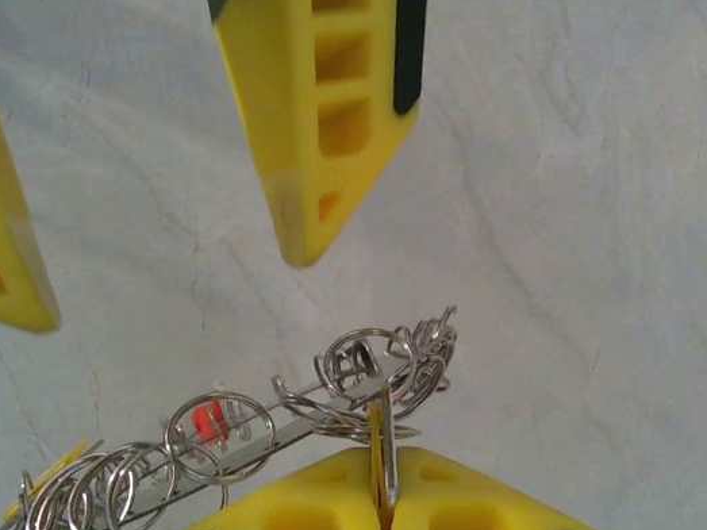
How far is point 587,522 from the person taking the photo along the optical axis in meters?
0.369

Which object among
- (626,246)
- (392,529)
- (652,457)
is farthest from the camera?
(626,246)

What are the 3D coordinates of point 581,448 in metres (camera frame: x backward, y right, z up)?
(-0.382, 0.170, -0.136)

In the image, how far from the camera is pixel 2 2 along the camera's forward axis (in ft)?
1.169

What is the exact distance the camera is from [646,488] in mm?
388

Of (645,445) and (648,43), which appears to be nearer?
(645,445)

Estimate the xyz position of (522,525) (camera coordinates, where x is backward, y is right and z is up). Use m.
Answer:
(-0.063, 0.021, -0.032)

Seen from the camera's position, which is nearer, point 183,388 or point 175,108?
point 183,388

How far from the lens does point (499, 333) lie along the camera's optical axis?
38.8 cm

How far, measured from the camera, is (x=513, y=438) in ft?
1.217

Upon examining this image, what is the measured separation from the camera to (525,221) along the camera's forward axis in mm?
418

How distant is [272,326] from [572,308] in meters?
0.233

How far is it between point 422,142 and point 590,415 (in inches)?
9.63

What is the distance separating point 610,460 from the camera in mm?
386

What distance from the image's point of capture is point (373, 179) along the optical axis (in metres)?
0.104

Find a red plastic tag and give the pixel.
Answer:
[204,422]

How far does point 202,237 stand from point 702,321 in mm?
413

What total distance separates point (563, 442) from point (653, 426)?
0.085 m
